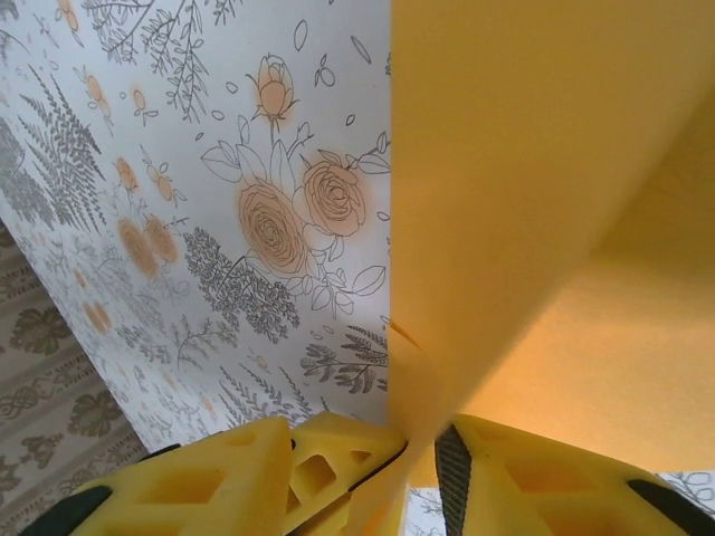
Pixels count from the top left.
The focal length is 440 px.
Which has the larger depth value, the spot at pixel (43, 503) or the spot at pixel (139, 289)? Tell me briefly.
The spot at pixel (43, 503), I'd say.
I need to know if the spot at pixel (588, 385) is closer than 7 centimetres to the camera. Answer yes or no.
no
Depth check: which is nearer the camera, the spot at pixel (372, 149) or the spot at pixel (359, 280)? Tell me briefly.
I'd say the spot at pixel (372, 149).
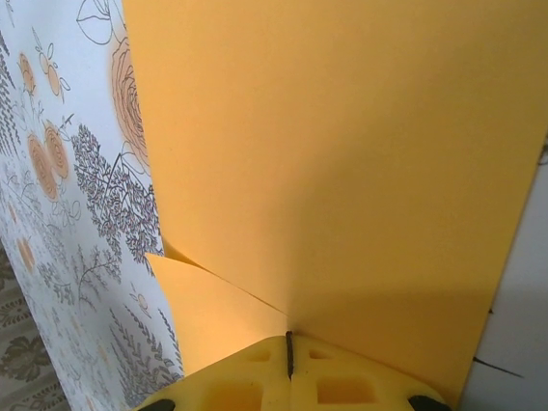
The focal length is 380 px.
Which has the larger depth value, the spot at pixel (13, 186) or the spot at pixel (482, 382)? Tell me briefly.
The spot at pixel (13, 186), I'd say.
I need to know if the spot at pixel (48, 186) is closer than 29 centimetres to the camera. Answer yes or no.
yes
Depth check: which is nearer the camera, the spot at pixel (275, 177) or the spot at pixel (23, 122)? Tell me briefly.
I'd say the spot at pixel (275, 177).
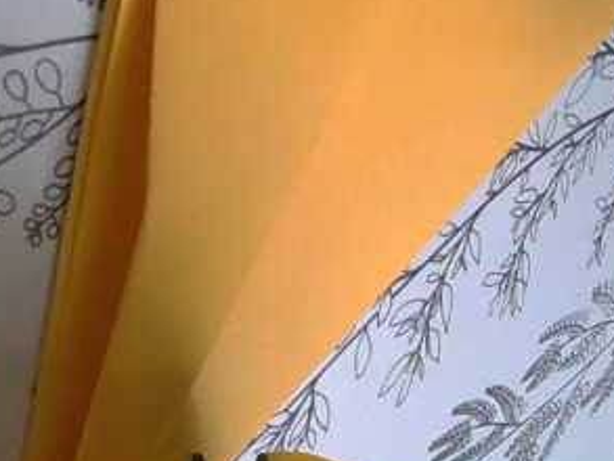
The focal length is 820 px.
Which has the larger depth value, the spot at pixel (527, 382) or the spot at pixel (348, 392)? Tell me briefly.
The spot at pixel (527, 382), I'd say.
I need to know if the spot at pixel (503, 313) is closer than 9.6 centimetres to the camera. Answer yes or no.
no
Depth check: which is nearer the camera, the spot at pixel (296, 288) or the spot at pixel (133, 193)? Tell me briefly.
I'd say the spot at pixel (133, 193).
